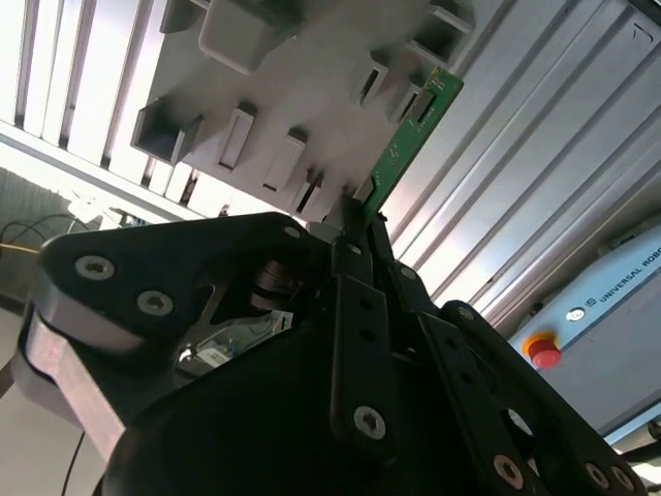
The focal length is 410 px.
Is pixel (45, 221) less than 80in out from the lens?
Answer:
yes
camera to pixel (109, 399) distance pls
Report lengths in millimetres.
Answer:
approximately 66mm
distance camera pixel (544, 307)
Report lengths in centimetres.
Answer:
approximately 40.5cm
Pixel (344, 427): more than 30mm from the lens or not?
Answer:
yes
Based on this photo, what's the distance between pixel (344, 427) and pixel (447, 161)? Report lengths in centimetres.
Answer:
approximately 33.2cm
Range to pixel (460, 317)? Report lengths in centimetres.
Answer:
approximately 12.0cm
